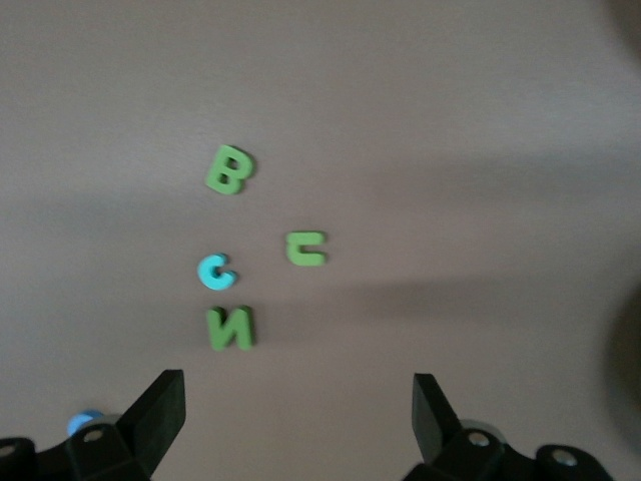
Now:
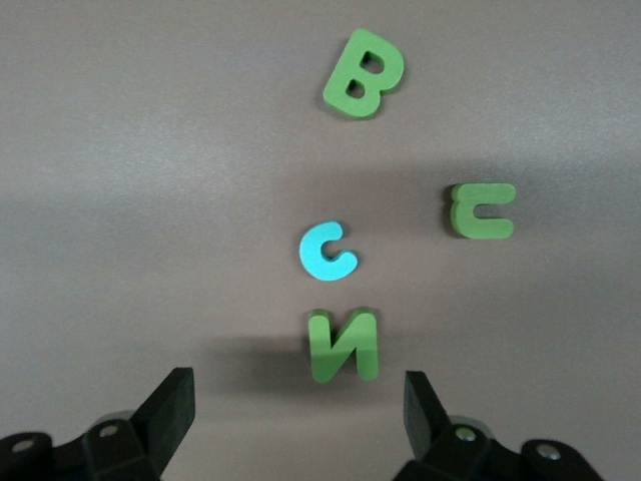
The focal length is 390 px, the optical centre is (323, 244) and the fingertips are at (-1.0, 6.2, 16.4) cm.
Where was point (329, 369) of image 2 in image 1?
[221, 342]
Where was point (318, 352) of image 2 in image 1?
[214, 332]
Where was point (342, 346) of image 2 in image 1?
[228, 329]
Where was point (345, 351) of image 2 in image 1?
[230, 332]
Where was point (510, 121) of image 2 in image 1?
[316, 196]
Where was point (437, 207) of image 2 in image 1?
[280, 246]
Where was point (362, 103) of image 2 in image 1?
[228, 186]
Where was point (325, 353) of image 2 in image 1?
[218, 333]
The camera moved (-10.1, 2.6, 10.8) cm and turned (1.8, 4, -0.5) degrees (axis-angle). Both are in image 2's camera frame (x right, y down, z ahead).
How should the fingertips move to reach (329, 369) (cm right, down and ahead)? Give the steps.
In image 1: (221, 342)
Lens distortion: small
Without the rotation = (221, 342) rotated by (-1.8, -4, 0.5) degrees = (189, 356)
Disparity in x = 189 - 329 = -140 px
Pixels from centre = 189 - 323 = -134 px
Depth = (focal length * move right - pixels from centre * move ahead) / disparity = (390 * (-10.1) - (-134) * 10.8) / (-140) = (-3939 - (-1447.2)) / (-140) = -2491.8 / (-140) = 17.8 cm
Right of the camera = (x - centre x) * depth / focal length = (329 - 323) * 17.8 / 390 = 0.3 cm
Down from the camera = (y - centre y) * depth / focal length = (369 - 244) * 17.8 / 390 = 5.7 cm
Offset = (right, down, depth) - fingertips = (0.3, 5.7, 17.8) - (-1.0, 6.2, 16.4) = (1.3, -0.5, 1.4) cm
Between the fingers? maybe
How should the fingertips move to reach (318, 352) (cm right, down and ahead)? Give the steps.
In image 1: (214, 332)
Lens distortion: small
Without the rotation = (214, 332) rotated by (-1.8, -4, 0.5) degrees = (182, 346)
Disparity in x = 182 - 318 = -136 px
Pixels from centre = 182 - 323 = -141 px
Depth = (focal length * move right - pixels from centre * move ahead) / disparity = (390 * (-10.1) - (-141) * 10.8) / (-136) = (-3939 - (-1522.8)) / (-136) = -2416.2 / (-136) = 17.8 cm
Right of the camera = (x - centre x) * depth / focal length = (318 - 323) * 17.8 / 390 = -0.2 cm
Down from the camera = (y - centre y) * depth / focal length = (352 - 244) * 17.8 / 390 = 4.9 cm
Offset = (right, down, depth) - fingertips = (-0.2, 4.9, 17.8) - (-1.0, 6.2, 16.4) = (0.8, -1.3, 1.4) cm
Between the fingers? maybe
